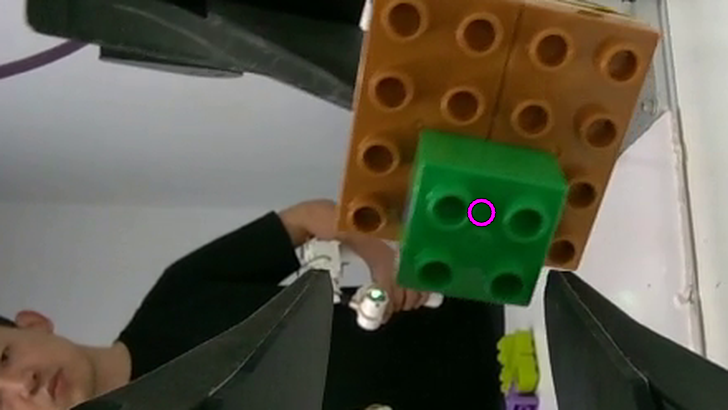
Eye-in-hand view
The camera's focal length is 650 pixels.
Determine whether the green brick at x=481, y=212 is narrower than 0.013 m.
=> no
